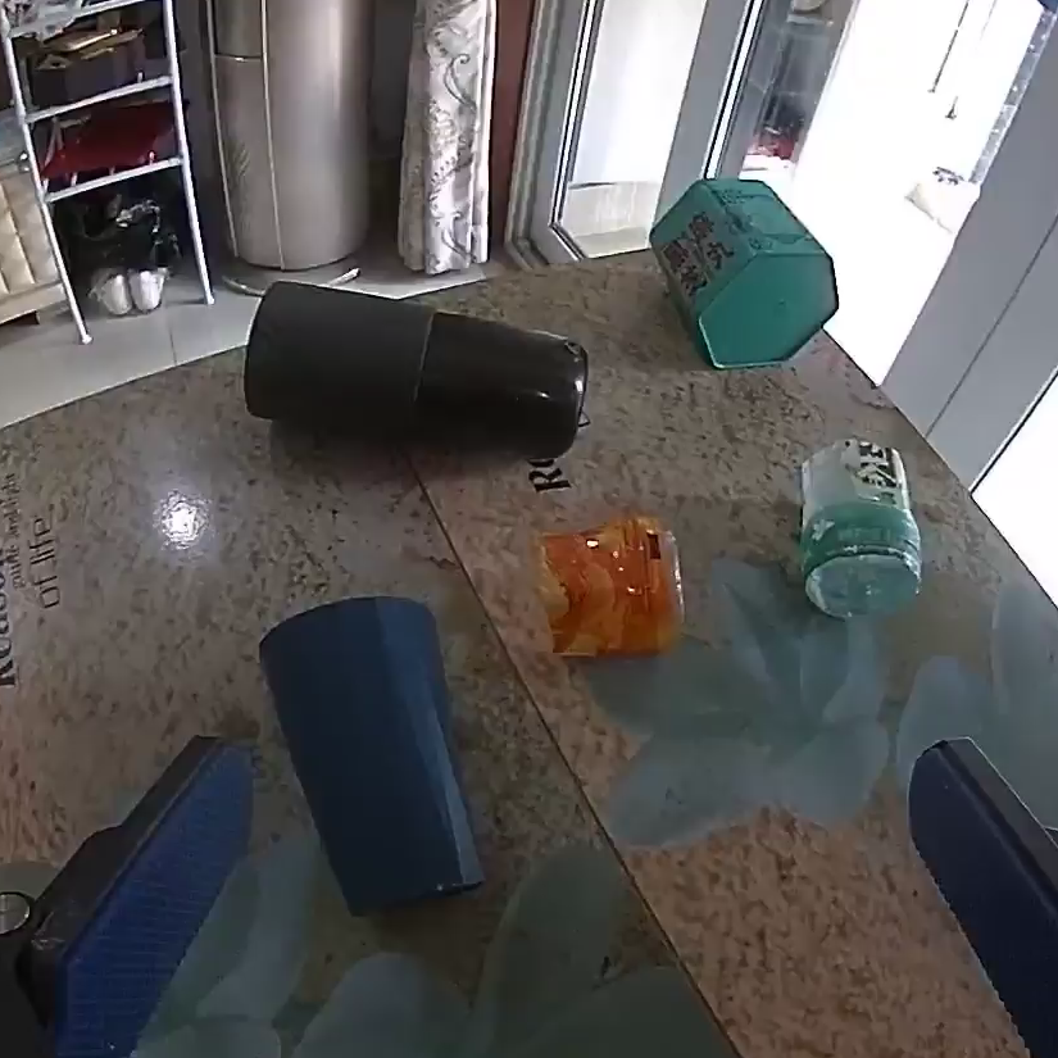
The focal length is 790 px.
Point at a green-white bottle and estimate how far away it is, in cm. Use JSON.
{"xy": [862, 544], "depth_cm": 37.6}
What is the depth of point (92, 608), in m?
0.35
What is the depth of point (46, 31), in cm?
94.2
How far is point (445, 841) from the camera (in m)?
0.27
